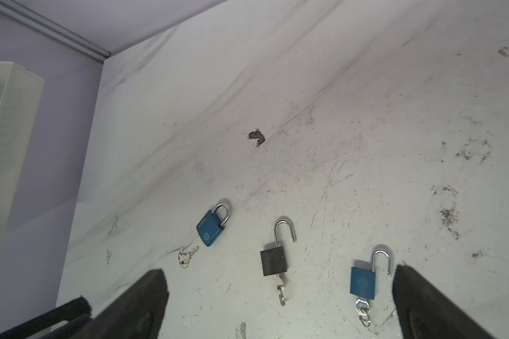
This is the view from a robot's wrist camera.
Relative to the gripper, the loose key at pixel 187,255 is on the left.
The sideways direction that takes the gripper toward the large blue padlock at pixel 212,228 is left.
